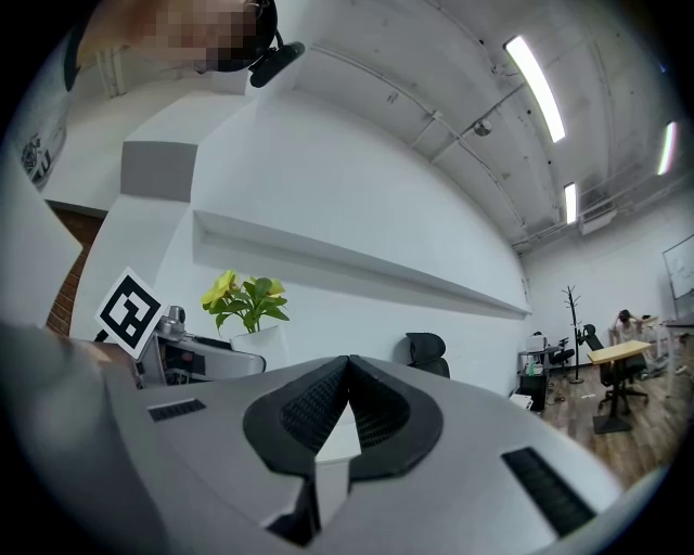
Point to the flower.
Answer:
(247, 300)

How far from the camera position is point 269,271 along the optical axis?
661mm

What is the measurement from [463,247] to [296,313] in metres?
1.441

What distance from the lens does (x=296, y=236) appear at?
614 mm

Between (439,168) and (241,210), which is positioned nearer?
(241,210)

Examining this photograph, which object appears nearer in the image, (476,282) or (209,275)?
(209,275)

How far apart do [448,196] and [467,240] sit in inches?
20.71

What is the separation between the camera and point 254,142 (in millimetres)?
629

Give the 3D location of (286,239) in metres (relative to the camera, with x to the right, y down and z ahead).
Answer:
(-0.251, -0.147, 0.632)

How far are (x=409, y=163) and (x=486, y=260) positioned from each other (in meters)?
1.337

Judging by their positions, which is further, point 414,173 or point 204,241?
point 414,173

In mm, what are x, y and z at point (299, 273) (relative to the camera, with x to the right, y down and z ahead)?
(-221, -7, 720)

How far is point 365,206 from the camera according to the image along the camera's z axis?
0.822 m

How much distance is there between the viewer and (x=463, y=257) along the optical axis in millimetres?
1212

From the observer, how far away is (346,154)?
35.85 inches

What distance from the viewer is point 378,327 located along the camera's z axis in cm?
83.0

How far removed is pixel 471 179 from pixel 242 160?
2.630 m

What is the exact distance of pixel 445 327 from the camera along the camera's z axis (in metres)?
1.093
